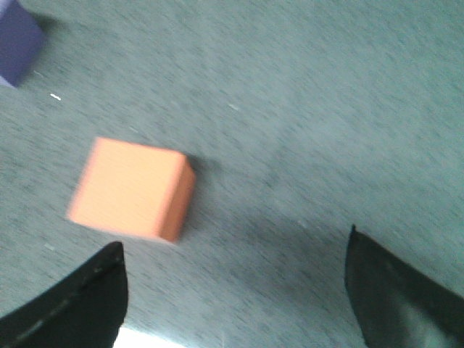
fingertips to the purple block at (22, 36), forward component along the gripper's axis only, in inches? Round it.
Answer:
9 in
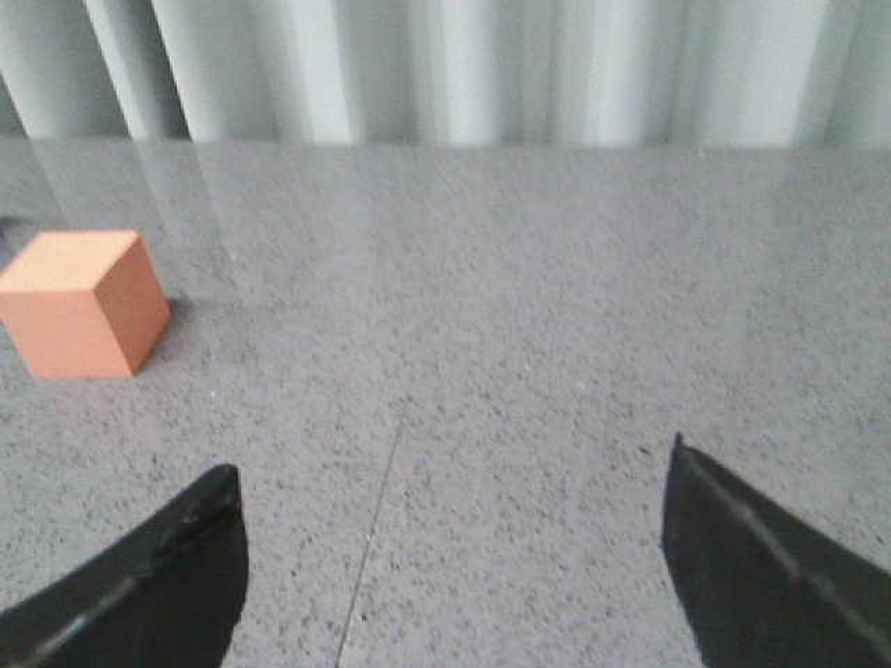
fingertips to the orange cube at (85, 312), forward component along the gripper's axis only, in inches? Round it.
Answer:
10 in
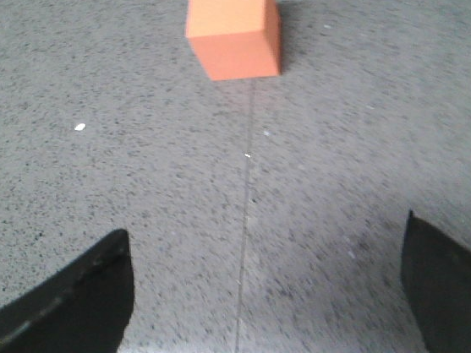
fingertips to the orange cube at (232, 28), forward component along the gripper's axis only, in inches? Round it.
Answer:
8 in
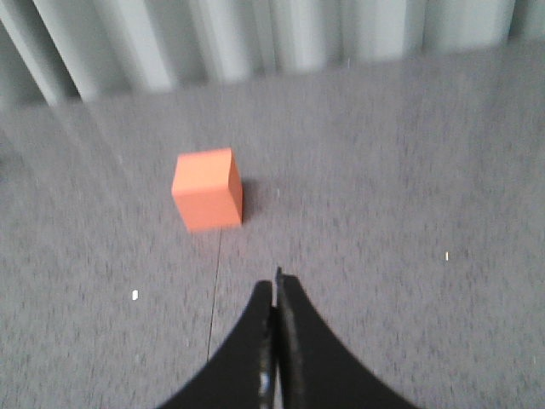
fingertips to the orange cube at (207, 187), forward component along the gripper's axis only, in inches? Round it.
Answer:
12 in
